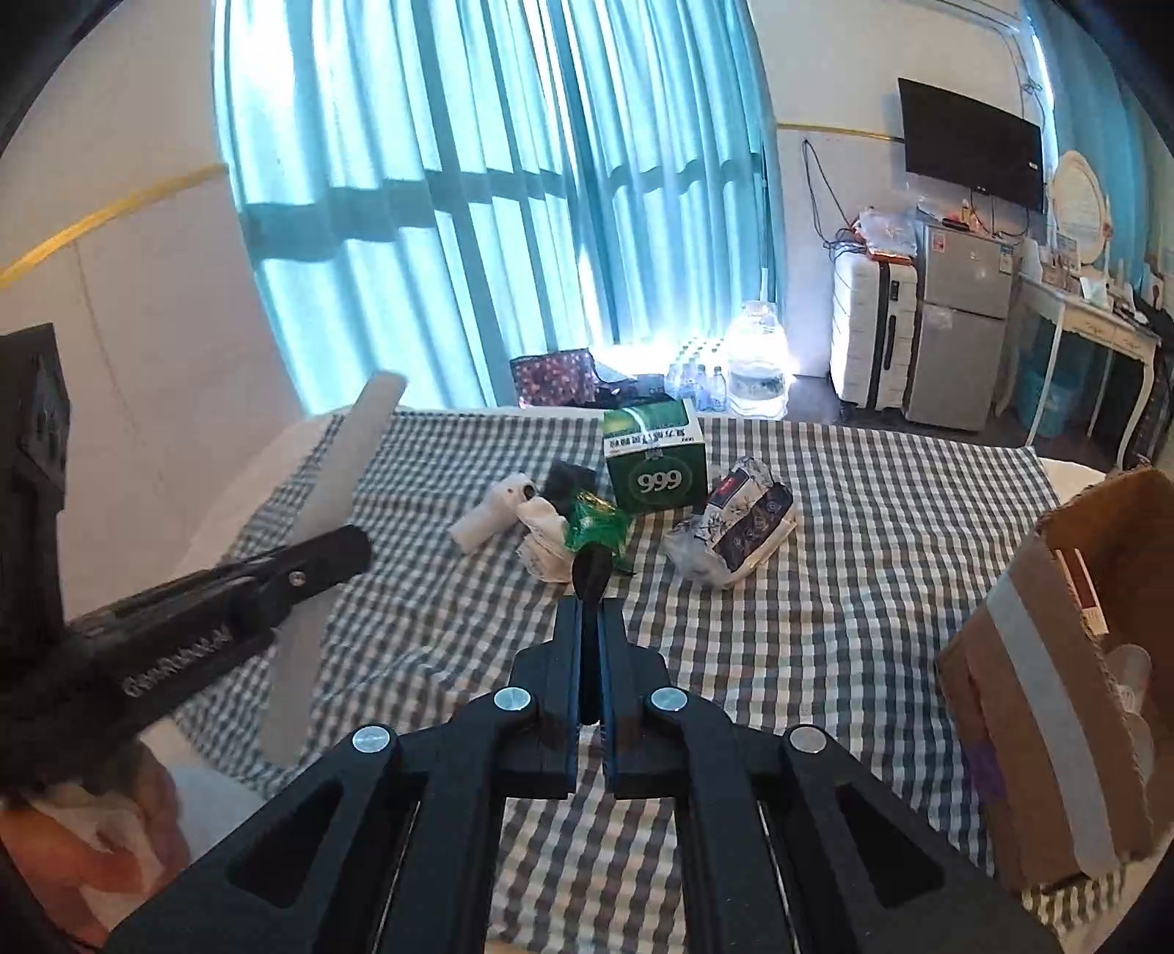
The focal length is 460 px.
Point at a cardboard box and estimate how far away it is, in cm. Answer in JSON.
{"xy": [654, 445], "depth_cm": 38.8}
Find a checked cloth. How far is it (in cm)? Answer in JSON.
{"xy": [833, 634], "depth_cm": 29.2}
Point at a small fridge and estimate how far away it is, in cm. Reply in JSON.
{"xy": [943, 336], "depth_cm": 115.1}
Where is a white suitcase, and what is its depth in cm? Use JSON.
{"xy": [874, 296], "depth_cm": 120.2}
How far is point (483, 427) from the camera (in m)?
0.59
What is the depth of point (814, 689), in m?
0.27
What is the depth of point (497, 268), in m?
1.46
